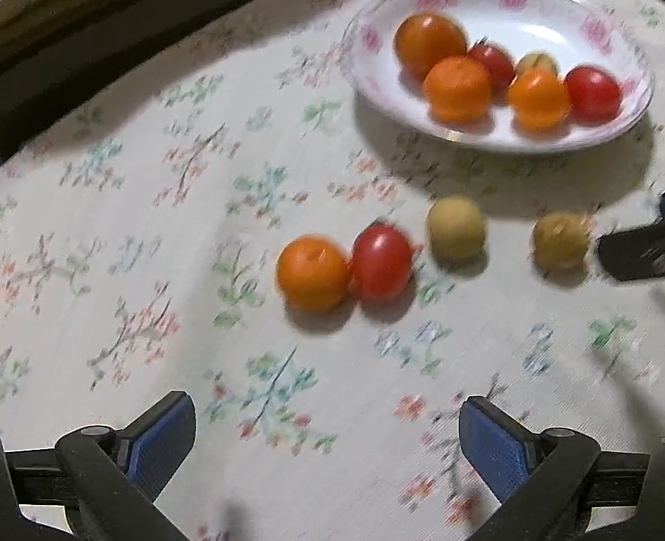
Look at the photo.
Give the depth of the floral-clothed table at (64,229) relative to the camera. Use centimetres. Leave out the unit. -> 27.8
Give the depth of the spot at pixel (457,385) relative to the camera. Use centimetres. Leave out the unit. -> 20.4
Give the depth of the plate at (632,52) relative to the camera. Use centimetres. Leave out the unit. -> 26.5
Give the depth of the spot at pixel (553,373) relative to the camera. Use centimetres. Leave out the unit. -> 20.1
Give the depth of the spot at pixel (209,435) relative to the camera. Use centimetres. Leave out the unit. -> 20.0
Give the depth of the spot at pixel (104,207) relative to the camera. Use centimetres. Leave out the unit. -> 28.6
